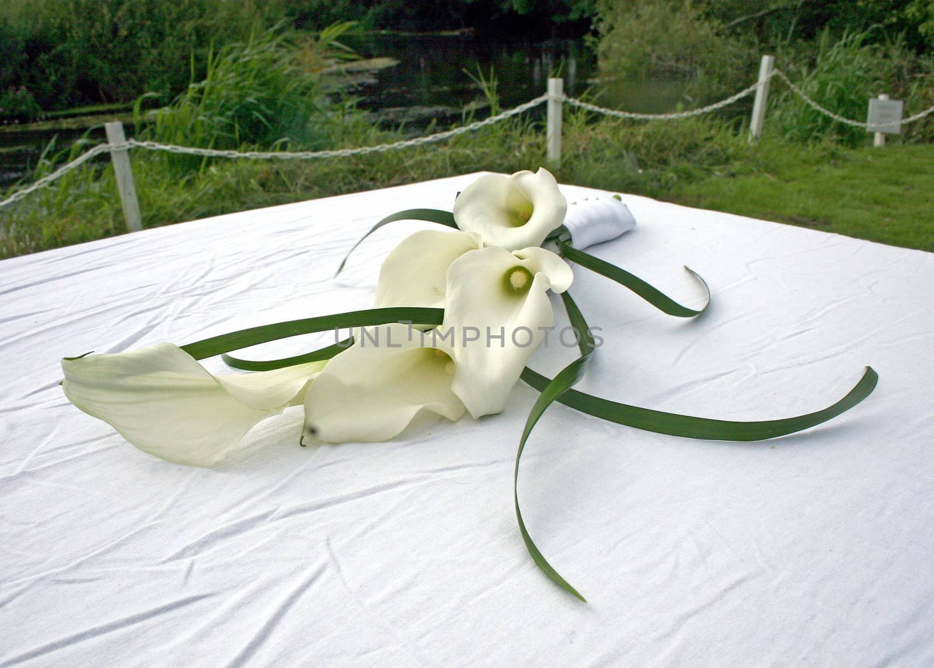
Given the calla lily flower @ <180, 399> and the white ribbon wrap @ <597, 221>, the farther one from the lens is the white ribbon wrap.
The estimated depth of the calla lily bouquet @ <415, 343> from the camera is 540 mm.
